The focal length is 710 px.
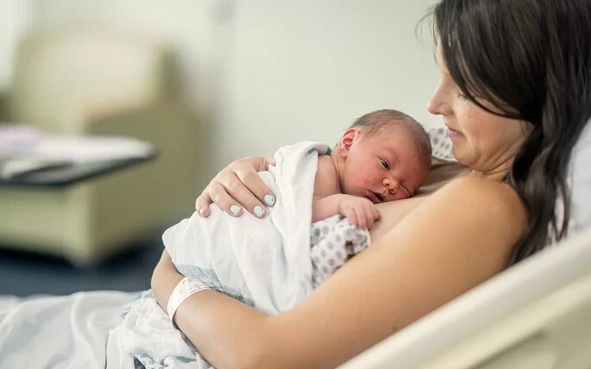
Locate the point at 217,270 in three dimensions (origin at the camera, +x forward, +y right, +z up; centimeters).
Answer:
(89, -10, -11)

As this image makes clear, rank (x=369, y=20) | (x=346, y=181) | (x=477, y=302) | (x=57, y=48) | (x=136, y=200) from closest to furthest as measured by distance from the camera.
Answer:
(x=477, y=302)
(x=346, y=181)
(x=369, y=20)
(x=136, y=200)
(x=57, y=48)

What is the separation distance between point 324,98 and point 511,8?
2.26ft

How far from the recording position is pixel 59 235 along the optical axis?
2.94 meters

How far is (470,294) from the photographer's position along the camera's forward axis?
2.30 ft

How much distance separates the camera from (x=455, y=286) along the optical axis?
31.1 inches

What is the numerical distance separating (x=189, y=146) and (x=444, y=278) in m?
2.70

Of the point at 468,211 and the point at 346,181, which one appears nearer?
the point at 468,211

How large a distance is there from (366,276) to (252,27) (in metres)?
2.42

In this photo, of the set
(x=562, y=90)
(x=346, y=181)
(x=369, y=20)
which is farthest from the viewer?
(x=369, y=20)

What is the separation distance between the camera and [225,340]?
819 millimetres

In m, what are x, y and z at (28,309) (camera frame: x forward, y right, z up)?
(1.09, -0.41, -0.19)

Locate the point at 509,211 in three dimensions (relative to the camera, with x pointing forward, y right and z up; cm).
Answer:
(80, 24, -3)

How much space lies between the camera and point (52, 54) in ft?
12.1

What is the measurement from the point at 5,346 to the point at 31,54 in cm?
304

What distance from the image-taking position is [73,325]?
3.52ft

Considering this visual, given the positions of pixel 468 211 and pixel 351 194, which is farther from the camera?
pixel 351 194

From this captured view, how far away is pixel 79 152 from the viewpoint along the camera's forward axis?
2.43m

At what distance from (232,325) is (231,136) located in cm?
164

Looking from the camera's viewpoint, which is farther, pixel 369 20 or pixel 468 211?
pixel 369 20

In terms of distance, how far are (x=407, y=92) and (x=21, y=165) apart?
4.83 ft

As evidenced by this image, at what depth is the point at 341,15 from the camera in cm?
157

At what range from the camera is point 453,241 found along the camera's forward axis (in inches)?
30.8
